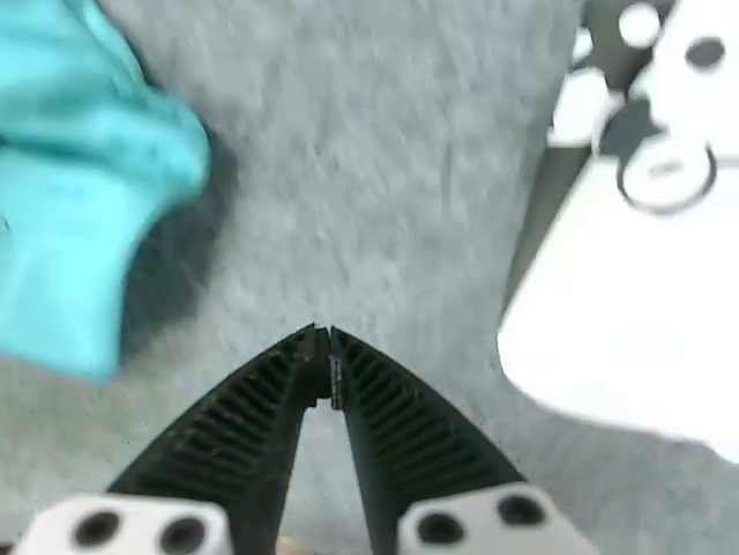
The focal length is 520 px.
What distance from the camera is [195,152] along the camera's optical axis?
18.3 centimetres

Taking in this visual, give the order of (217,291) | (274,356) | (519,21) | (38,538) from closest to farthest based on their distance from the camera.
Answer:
1. (38,538)
2. (274,356)
3. (519,21)
4. (217,291)

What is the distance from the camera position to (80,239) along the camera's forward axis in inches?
7.04

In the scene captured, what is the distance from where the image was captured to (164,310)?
222 millimetres

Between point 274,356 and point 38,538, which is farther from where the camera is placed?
point 274,356

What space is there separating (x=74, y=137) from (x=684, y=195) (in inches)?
7.80

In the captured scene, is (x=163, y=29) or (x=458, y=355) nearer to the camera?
(x=163, y=29)

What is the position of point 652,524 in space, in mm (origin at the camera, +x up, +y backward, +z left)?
(-127, -263, -145)

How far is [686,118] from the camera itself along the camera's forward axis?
0.504 ft

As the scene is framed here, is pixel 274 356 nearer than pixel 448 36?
Yes

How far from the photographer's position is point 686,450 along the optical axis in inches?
9.52

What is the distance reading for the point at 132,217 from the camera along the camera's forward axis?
17.8cm

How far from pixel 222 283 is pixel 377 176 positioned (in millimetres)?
78

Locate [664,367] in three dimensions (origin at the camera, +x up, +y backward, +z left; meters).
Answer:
(-0.033, -0.179, -0.102)

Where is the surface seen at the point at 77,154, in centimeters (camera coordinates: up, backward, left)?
(4.0, -18.1, 9.8)

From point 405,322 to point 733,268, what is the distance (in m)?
0.115

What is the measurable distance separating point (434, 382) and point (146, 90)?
0.530 ft

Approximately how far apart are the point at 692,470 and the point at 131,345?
0.864ft

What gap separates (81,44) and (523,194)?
0.529ft

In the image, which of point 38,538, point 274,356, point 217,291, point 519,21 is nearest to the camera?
point 38,538

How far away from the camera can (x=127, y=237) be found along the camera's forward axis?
0.587 ft

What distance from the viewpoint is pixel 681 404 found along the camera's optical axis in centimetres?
18.2

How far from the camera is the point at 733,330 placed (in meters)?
0.175
